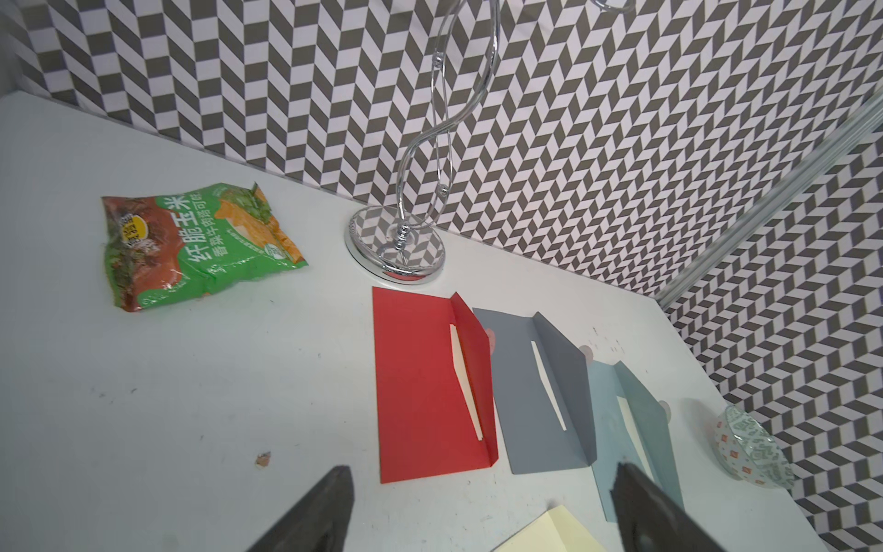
how far to the red envelope near (x=430, y=443) from the fingertips
Answer:
23.9 cm
